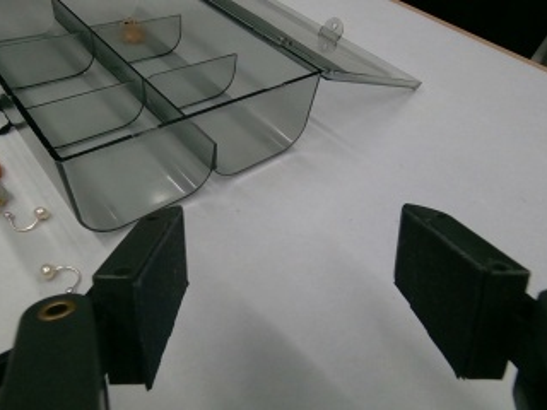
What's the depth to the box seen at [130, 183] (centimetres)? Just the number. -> 13.7
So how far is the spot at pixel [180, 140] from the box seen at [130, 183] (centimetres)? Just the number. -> 2.4
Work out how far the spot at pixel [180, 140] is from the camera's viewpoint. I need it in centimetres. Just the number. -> 14.0
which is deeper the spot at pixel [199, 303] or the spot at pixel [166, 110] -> spot at pixel [166, 110]
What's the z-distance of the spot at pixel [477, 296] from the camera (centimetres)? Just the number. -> 6.8
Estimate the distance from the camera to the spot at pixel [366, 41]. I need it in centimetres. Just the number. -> 32.1
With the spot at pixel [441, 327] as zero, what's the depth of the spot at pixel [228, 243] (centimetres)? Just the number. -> 7.8
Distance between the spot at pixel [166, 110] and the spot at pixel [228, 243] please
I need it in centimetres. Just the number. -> 7.2
